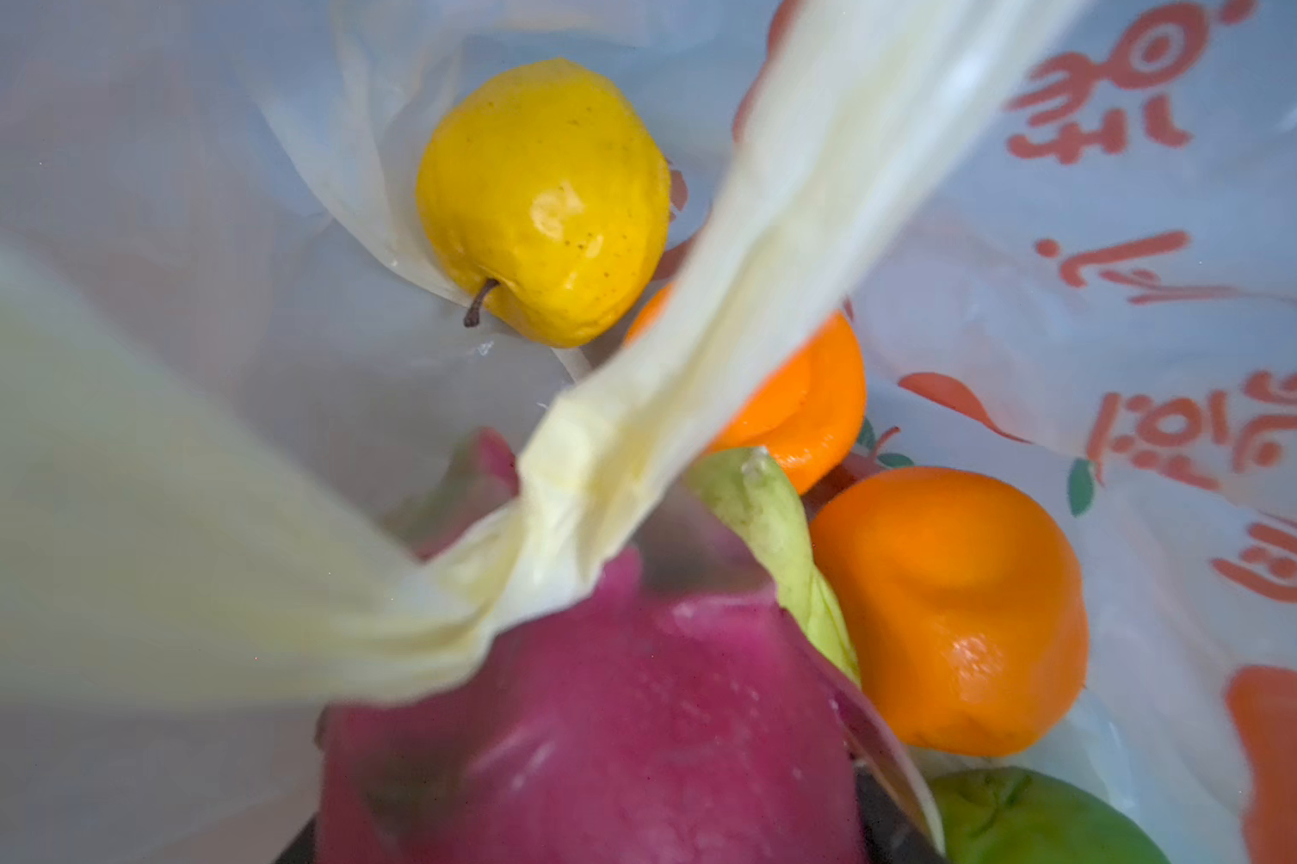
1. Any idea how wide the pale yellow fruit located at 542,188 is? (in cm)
7.1 centimeters
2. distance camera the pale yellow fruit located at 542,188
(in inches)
6.0 inches
